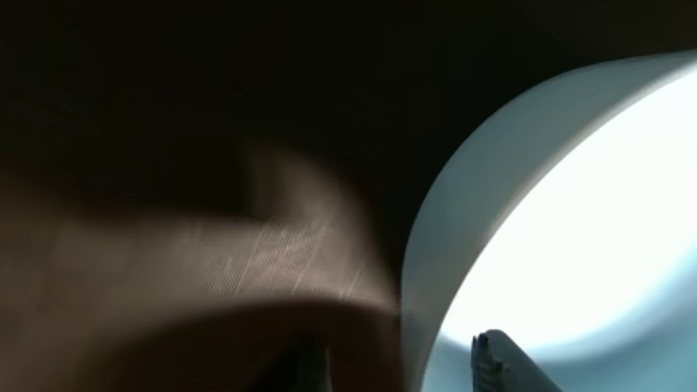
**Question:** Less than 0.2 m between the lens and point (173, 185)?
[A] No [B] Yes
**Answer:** B

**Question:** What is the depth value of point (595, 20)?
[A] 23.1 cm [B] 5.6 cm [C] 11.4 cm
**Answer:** C

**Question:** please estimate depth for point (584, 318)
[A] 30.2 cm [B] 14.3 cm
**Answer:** B

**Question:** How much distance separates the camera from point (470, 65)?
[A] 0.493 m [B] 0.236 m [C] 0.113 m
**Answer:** C

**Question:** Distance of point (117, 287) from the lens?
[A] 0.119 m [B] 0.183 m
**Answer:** A

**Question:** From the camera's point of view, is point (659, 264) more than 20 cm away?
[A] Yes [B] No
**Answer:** B

